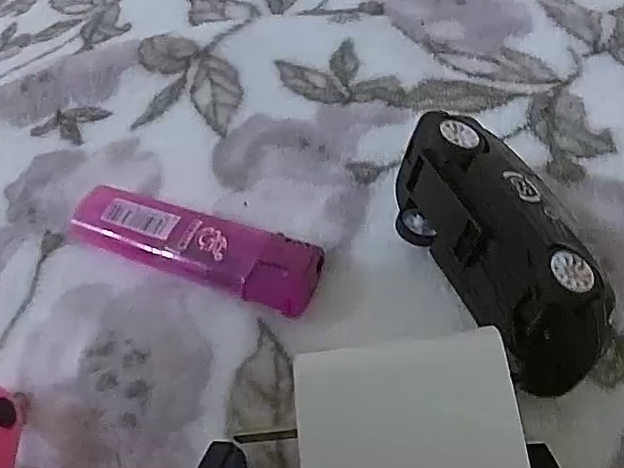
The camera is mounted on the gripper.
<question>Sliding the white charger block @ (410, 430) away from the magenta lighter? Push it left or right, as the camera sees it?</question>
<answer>right</answer>
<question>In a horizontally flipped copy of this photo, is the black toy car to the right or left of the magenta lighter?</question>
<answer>left</answer>
